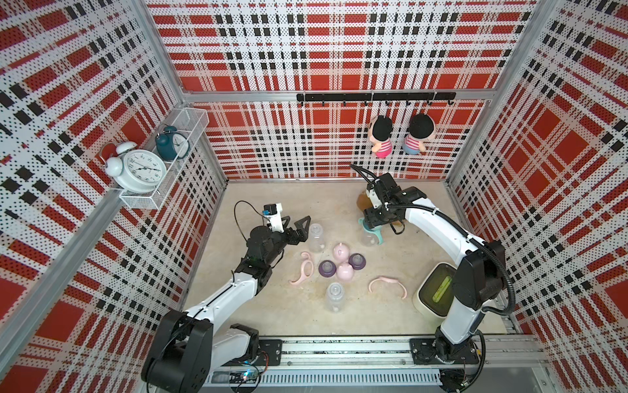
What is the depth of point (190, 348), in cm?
40.9
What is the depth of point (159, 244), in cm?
81.0
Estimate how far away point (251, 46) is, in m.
0.797
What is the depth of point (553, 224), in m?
0.712
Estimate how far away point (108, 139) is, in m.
0.626
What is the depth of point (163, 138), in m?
0.708
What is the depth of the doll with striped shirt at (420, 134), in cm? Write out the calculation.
Endpoints: (413, 154), (426, 115)
True span ≈ 16.1 cm
Span in pixels = √((426 − 413)² + (154 − 115)²) = 41 px
Focal length ≈ 240 px
Distance = focal length × true span ÷ span in pixels = 240 × 16.1 ÷ 41 = 94.2 cm
